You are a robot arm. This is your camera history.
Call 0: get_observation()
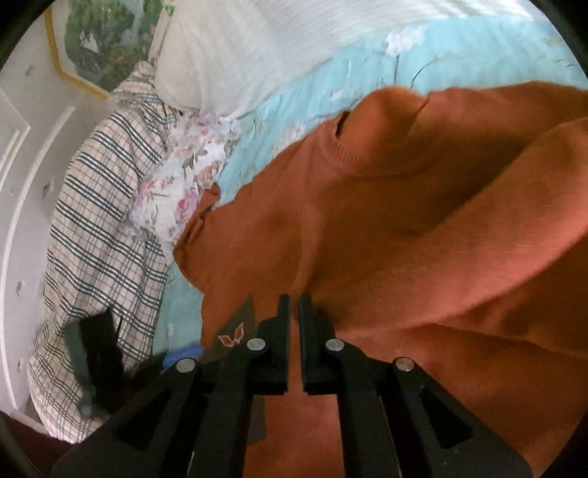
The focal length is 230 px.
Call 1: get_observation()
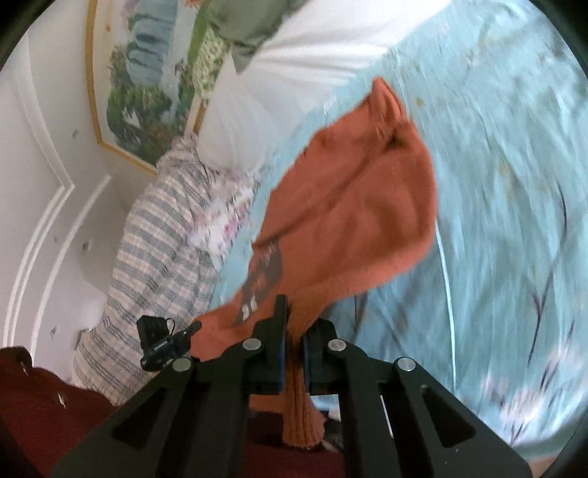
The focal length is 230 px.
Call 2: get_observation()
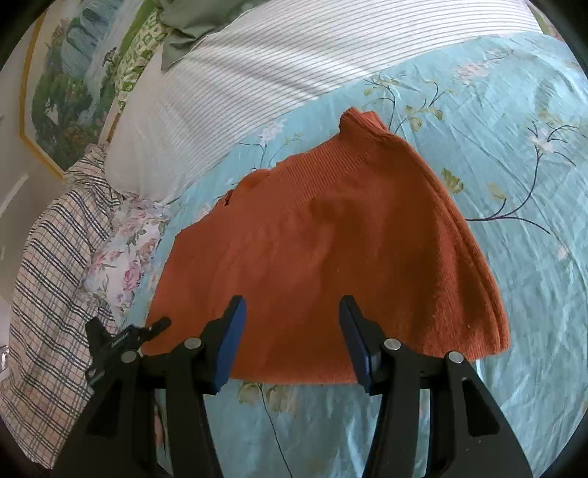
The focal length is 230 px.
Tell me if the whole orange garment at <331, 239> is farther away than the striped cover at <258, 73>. no
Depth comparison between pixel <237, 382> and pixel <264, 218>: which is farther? pixel <264, 218>
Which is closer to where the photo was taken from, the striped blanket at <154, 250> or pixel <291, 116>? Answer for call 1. pixel <291, 116>
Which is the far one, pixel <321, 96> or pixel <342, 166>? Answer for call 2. pixel <321, 96>
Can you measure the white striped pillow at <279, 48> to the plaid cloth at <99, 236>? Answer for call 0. 26.3 inches
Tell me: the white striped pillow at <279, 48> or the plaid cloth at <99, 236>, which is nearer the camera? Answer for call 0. the white striped pillow
